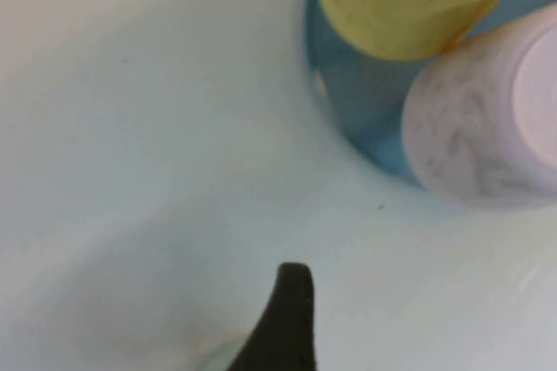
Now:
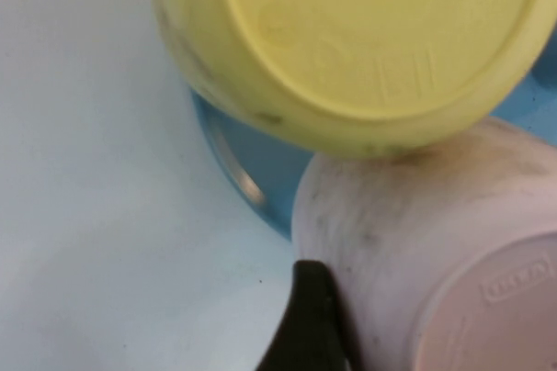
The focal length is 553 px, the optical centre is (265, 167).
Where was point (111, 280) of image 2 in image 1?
[230, 206]
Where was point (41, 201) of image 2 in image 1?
[181, 143]
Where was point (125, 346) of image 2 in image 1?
[239, 261]
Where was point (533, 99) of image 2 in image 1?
hidden
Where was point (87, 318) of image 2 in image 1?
[210, 238]
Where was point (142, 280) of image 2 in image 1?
[254, 206]
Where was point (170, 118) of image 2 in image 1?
[280, 79]
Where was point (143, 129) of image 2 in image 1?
[260, 87]
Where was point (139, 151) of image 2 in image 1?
[256, 103]
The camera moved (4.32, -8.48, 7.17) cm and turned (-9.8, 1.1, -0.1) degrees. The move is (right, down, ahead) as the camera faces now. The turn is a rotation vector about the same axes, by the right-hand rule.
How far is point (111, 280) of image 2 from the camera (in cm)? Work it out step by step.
In image 1: (230, 206)
Lens distortion: small
Without the rotation = (230, 206) rotated by (9.8, -1.1, 0.1) degrees = (219, 111)
Parallax in y = 111 - 280 = -169 px
Pixels from centre = 111 - 167 = -56 px
Depth = (focal length * move down - pixels from centre * move ahead) / parallax = (553 * (-8.48) - (-56) * 7.17) / (-169) = (-4689.44 - (-401.52)) / (-169) = -4287.92 / (-169) = 25.4 cm
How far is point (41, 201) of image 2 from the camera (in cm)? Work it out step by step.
In image 1: (181, 143)
Lens distortion: small
Without the rotation = (181, 143) rotated by (9.8, -1.1, 0.1) degrees = (168, 46)
Parallax in y = 46 - 201 = -155 px
Pixels from centre = 46 - 167 = -121 px
Depth = (focal length * move down - pixels from centre * move ahead) / parallax = (553 * (-8.48) - (-121) * 7.17) / (-155) = (-4689.44 - (-867.57)) / (-155) = -3821.87 / (-155) = 24.7 cm
